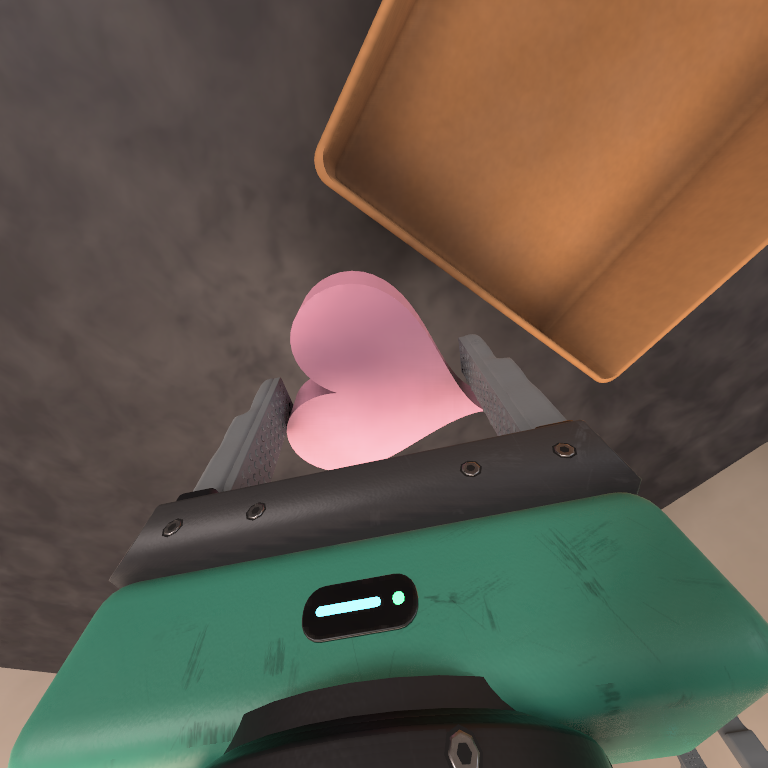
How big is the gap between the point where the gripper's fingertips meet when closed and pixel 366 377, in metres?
0.02

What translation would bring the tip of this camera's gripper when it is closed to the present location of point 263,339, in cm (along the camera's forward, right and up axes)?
(10.6, -9.7, 3.3)

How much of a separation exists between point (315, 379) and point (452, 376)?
0.202 ft

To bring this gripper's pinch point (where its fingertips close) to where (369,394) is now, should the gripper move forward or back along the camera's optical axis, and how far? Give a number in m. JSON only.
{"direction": "back", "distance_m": 0.019}

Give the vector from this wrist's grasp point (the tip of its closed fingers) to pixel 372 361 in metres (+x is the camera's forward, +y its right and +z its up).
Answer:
(-0.028, 0.001, 0.004)

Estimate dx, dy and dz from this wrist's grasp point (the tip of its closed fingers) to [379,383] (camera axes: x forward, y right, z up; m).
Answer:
(-0.022, 0.004, -0.005)

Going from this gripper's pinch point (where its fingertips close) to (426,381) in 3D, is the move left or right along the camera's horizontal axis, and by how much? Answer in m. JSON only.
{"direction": "right", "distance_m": 0.025}

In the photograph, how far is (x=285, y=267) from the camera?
0.24 metres

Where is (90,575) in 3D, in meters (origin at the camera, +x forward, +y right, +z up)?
(0.425, -0.395, -0.258)

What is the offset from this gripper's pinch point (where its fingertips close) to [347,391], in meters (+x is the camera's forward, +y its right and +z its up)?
(-0.021, -0.011, -0.009)

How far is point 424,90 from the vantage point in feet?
0.63

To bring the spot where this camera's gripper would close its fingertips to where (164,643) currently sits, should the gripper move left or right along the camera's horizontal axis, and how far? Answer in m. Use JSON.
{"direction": "left", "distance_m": 0.031}

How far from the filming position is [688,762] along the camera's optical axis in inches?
13.10

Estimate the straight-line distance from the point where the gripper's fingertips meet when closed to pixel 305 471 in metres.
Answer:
0.23

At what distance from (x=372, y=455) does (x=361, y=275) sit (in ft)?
0.29

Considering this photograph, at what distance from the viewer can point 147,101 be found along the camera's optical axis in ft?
0.62

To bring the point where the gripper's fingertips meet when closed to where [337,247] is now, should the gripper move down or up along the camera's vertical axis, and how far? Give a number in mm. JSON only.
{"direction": "up", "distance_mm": 97}

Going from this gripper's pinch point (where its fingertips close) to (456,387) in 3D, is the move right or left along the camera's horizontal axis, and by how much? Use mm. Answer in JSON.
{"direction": "right", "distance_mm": 40}

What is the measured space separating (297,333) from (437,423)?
7.9cm

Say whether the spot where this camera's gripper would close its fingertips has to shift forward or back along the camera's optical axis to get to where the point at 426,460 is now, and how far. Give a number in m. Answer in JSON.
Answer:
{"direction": "back", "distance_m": 0.089}
